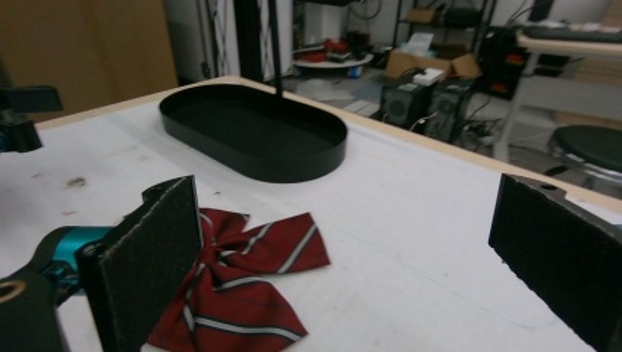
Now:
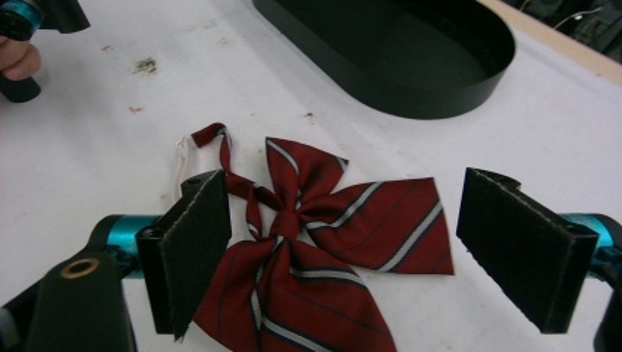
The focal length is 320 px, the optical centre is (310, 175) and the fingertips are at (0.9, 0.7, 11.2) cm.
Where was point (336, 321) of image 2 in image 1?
[250, 308]
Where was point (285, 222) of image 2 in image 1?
[206, 255]
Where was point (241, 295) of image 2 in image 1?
[175, 311]
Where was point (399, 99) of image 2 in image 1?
[279, 170]
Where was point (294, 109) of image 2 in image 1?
[205, 191]
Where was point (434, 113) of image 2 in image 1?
[306, 176]
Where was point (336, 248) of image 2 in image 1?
[245, 265]
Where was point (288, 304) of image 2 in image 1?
[213, 305]
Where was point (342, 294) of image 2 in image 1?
[252, 290]
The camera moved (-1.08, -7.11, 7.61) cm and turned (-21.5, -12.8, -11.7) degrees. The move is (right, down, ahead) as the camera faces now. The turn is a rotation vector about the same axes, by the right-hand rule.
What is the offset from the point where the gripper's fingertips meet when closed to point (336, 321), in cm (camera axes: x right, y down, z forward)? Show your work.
Same point in image 1: (250, 308)
Lens distortion: small
With the camera's turn undone = (250, 308) rotated by (21.5, 12.8, 11.7) degrees = (313, 174)
Parallax in y = 174 - 321 = -147 px
Pixels from centre = 174 - 175 = -1 px
Depth = (focal length × move down - pixels from centre × move ahead) / parallax = (320 × (-7.11) - (-1) × 7.61) / (-147) = (-2275.2 - (-7.61)) / (-147) = -2267.59 / (-147) = 15.4 cm
Right of the camera = (x - centre x) × depth / focal length = (336 - 310) × 15.4 / 320 = 1.3 cm
Down from the camera = (y - centre y) × depth / focal length = (321 - 175) × 15.4 / 320 = 7.0 cm
From the fingertips = (right, down, depth) - fingertips = (1.3, 7.0, 15.4) - (0.9, 0.7, 11.2) = (0.4, 6.3, 4.2) cm
Between the fingers? no
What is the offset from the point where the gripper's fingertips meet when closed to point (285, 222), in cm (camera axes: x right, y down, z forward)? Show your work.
Same point in image 1: (206, 255)
Lens distortion: small
With the camera's turn undone = (206, 255) rotated by (21.5, 12.8, 11.7) degrees = (281, 118)
Parallax in y = 118 - 222 = -104 px
Pixels from centre = 118 - 175 = -57 px
Depth = (focal length × move down - pixels from centre × move ahead) / parallax = (320 × (-7.11) - (-57) × 7.61) / (-104) = (-2275.2 - (-433.77)) / (-104) = -1841.43 / (-104) = 17.7 cm
Right of the camera = (x - centre x) × depth / focal length = (285 - 310) × 17.7 / 320 = -1.4 cm
Down from the camera = (y - centre y) × depth / focal length = (222 - 175) × 17.7 / 320 = 2.6 cm
From the fingertips = (right, down, depth) - fingertips = (-1.4, 2.6, 17.7) - (0.9, 0.7, 11.2) = (-2.3, 1.9, 6.5) cm
Between the fingers? no
